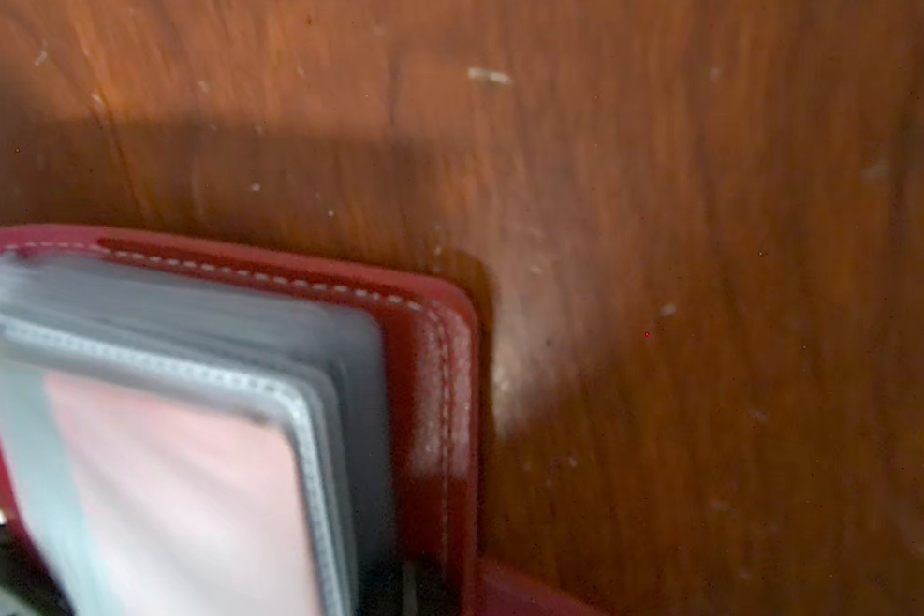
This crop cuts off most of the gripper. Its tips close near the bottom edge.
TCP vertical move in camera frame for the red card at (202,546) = up
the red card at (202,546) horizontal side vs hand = left
